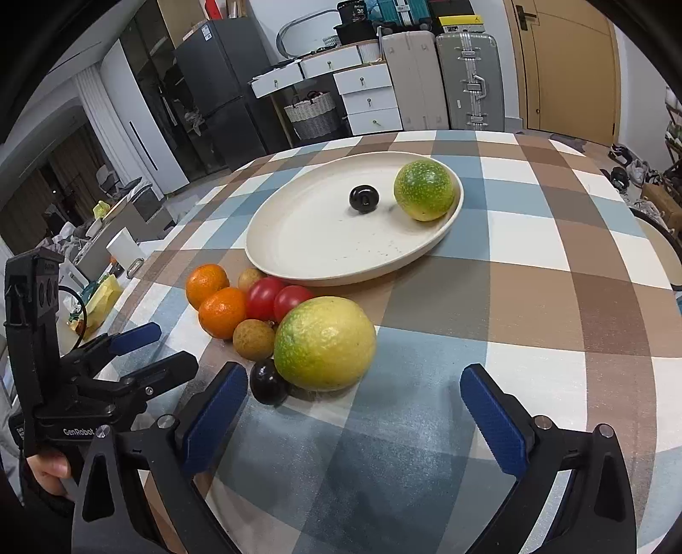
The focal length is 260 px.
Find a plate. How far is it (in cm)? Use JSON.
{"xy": [306, 235], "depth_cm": 26.1}
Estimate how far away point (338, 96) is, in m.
1.674
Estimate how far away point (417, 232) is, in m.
0.217
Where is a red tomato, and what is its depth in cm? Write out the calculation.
Position in the image: (292, 295)
Endpoints: (273, 311), (305, 287)
Span in pixels = √((305 - 273)² + (311 - 287)²) = 40 px
True span ≈ 2.6 cm
Distance = focal length · true span / span in pixels = 260 · 2.6 / 40 = 16.9 cm
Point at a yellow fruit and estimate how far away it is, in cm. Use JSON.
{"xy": [254, 337], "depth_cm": 16.3}
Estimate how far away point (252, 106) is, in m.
1.696
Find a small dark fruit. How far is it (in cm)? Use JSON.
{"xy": [363, 199], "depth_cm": 24.1}
